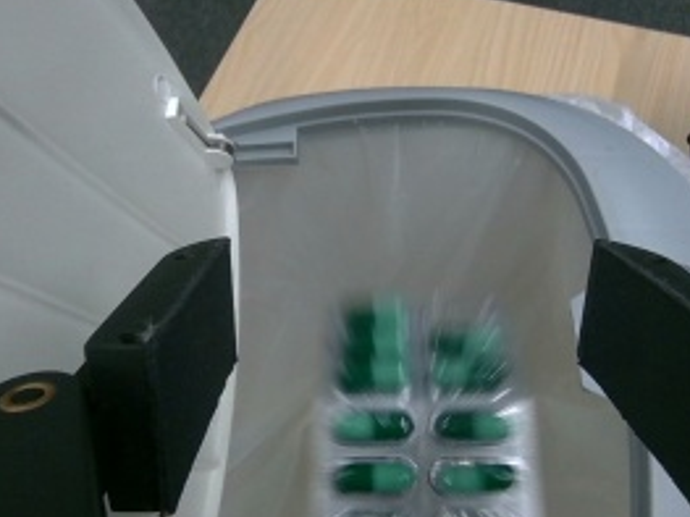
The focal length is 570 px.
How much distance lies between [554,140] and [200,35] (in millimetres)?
1470

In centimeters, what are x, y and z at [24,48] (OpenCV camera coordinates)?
(-6.8, -4.5, 12.1)

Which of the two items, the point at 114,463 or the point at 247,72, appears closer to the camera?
the point at 114,463

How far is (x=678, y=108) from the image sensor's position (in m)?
0.448

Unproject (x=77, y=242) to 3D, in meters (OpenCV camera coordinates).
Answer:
(-0.063, -0.004, 0.137)

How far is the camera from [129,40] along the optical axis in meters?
0.159

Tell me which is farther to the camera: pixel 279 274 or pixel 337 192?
pixel 279 274

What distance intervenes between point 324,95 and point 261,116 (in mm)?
24

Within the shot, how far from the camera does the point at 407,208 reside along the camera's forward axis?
0.229 m

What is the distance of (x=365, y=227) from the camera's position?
0.236 m

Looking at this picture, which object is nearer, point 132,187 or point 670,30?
point 132,187

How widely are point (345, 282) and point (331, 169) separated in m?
0.058

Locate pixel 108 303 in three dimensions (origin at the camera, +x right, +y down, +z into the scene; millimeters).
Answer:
(-60, 11, 148)

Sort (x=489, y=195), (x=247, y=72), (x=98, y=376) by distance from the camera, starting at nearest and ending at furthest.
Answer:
1. (x=98, y=376)
2. (x=489, y=195)
3. (x=247, y=72)

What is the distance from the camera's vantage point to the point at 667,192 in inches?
6.85

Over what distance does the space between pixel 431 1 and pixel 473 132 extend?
1.251ft

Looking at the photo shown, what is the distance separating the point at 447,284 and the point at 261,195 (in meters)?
0.092

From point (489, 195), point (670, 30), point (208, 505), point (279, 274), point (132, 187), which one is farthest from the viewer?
point (670, 30)

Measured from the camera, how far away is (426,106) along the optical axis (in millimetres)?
202

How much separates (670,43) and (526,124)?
38.0 centimetres

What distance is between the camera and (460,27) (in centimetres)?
51.0

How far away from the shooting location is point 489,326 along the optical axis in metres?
0.267

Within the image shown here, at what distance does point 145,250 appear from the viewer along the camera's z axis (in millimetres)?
165
